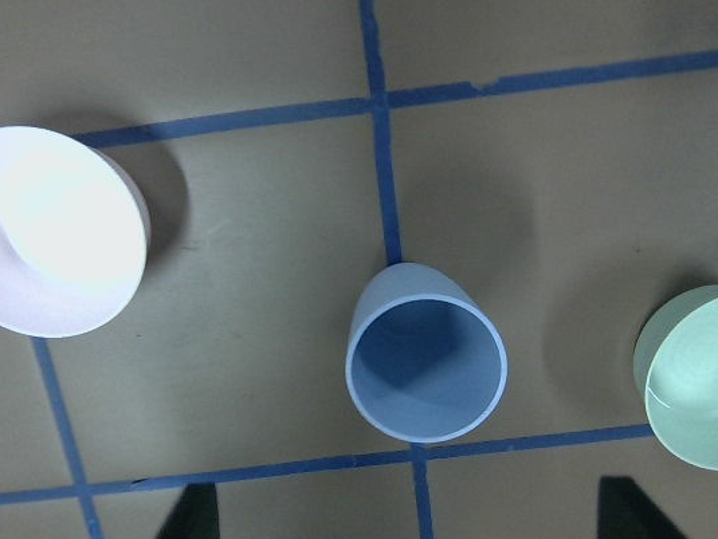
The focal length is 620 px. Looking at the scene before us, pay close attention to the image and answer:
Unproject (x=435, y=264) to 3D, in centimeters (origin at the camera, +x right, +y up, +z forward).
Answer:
(4.9, 0.3, 39.5)

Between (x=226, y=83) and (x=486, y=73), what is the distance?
15.2 cm

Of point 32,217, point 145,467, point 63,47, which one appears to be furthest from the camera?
point 145,467

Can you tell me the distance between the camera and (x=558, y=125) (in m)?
0.371

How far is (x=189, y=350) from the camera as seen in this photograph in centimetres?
41.0

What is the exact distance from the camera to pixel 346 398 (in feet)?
1.381

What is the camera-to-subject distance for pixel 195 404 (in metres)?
0.421

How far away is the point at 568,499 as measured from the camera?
1.453ft

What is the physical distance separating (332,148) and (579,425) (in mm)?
252

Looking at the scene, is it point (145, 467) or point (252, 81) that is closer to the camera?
point (252, 81)

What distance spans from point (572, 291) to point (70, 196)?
0.318 m

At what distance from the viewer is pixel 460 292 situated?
12.51 inches

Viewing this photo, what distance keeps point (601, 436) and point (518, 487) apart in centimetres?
6.8

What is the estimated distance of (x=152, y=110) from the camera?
0.366 m

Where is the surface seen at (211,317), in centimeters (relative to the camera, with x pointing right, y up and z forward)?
(-9.6, -3.1, 40.3)

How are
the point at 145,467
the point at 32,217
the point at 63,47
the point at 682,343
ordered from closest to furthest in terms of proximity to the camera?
the point at 63,47, the point at 32,217, the point at 682,343, the point at 145,467

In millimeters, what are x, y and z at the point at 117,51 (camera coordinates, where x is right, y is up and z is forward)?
(-139, 125, 357)

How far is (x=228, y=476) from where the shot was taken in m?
0.436

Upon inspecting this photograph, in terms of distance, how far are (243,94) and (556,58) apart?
0.183m

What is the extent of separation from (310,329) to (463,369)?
10.9 centimetres

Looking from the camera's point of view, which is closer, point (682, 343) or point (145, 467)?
point (682, 343)

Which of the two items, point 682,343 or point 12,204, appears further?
point 682,343

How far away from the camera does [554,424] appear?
42.7 cm
